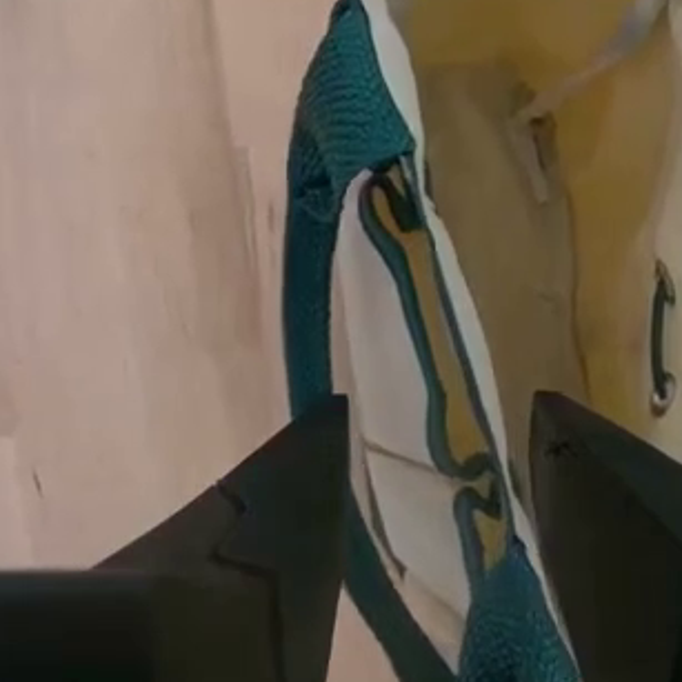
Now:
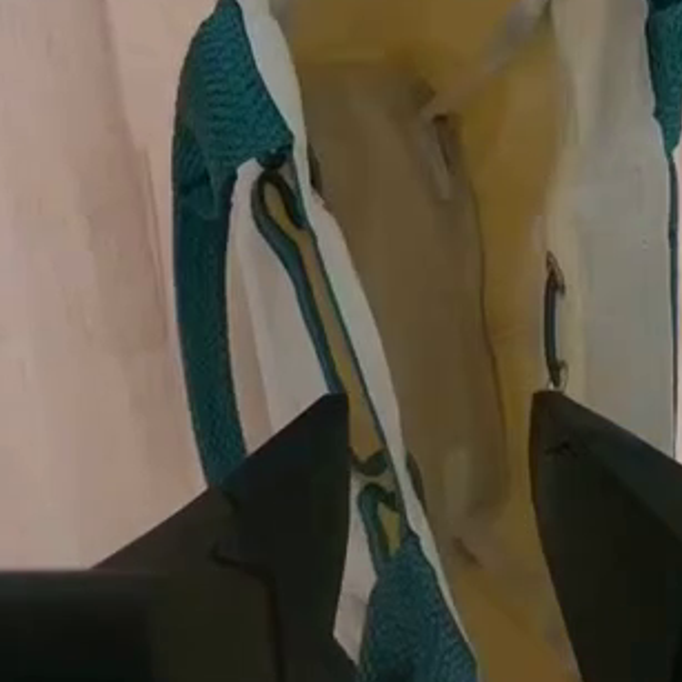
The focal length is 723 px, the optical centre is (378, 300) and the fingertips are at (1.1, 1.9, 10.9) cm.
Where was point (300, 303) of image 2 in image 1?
[403, 306]
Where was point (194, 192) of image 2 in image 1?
[308, 194]
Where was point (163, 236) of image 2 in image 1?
[266, 236]
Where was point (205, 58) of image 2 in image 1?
[331, 64]
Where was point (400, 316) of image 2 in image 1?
[501, 321]
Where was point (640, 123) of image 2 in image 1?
out of view
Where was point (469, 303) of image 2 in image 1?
[562, 309]
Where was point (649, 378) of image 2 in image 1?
out of view
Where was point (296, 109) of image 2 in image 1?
[415, 114]
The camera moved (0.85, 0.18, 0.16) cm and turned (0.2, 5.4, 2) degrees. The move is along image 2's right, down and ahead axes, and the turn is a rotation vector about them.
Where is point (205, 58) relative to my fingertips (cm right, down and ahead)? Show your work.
In image 1: (331, 64)
Lens distortion: small
With the camera's turn undone = (331, 64) rotated by (-0.2, -5.4, -2) degrees = (254, 67)
Disparity in x = 254 − 205 = 49 px
Pixels from centre = 254 − 378 = -124 px
Depth = (focal length × move right − pixels from centre × move ahead) ÷ disparity = (723 × 0.85 − (-124) × 0.16) ÷ 49 = (614.55 − (-19.84)) ÷ 49 = 634.39 ÷ 49 = 12.9 cm
Right of the camera = (x − centre x) × depth ÷ focal length = (205 − 378) × 12.9 ÷ 723 = -3.1 cm
Down from the camera = (y − centre y) × depth ÷ focal length = (58 − 300) × 12.9 ÷ 723 = -4.3 cm
From the fingertips = (right, down, depth) − fingertips = (-3.1, -4.3, 12.9) − (1.1, 1.9, 10.9) = (-4.2, -6.2, 2.0) cm
Between the fingers? no
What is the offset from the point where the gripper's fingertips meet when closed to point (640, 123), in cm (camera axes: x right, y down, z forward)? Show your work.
In image 1: out of view, so can't triangulate
Depth by eye ≈ 13.6 cm
Right of the camera = (x − centre x) × depth ÷ focal length = (640 − 378) × 13.6 ÷ 723 = 4.9 cm
Down from the camera = (y − centre y) × depth ÷ focal length = (123 − 300) × 13.6 ÷ 723 = -3.3 cm
From the fingertips = (right, down, depth) − fingertips = (4.9, -3.3, 13.6) − (1.1, 1.9, 10.9) = (3.8, -5.2, 2.7) cm
Between the fingers? no
